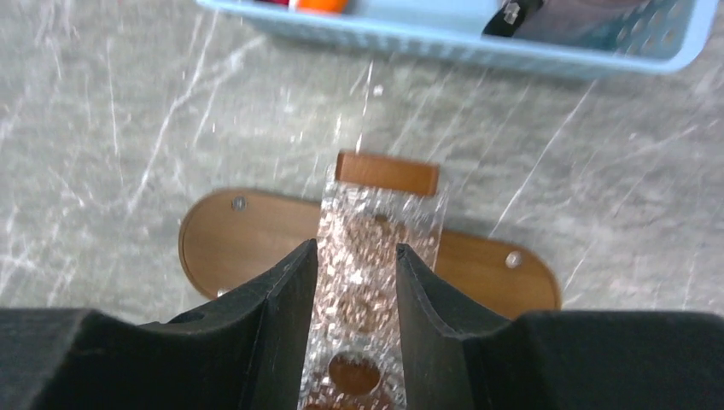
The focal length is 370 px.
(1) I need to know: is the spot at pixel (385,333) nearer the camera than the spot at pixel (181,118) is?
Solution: yes
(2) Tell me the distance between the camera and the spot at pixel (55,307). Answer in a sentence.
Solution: The estimated depth of the spot at pixel (55,307) from the camera is 0.353 m.
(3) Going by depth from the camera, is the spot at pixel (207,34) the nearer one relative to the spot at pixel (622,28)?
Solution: no
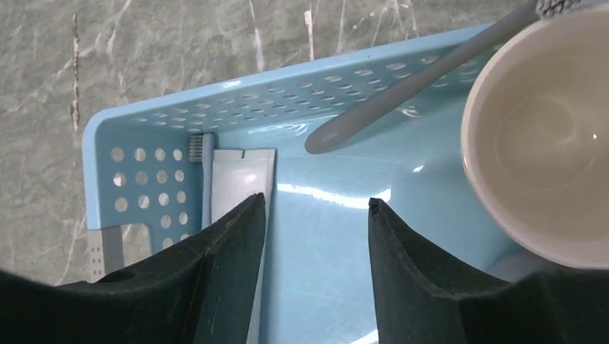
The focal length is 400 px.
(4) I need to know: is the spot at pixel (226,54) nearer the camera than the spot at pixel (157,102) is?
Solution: no
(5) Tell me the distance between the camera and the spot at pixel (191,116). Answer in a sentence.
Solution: The estimated depth of the spot at pixel (191,116) from the camera is 0.235 m.
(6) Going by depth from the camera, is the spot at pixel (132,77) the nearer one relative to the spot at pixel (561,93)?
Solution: no
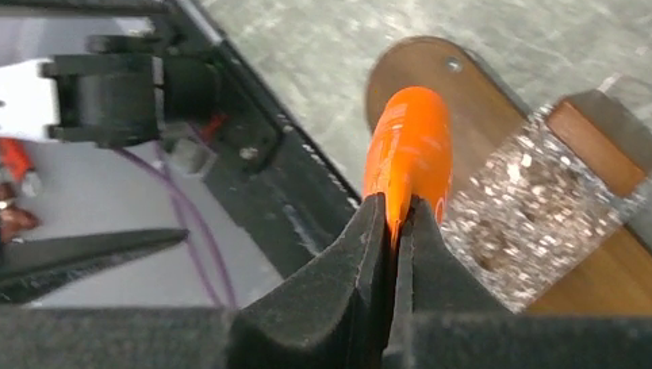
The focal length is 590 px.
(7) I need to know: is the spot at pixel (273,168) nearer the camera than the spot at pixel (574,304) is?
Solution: no
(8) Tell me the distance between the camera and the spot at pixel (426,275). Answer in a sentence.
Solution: The estimated depth of the spot at pixel (426,275) from the camera is 0.091 m.
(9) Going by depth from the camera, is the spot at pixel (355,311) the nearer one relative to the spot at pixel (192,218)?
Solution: yes
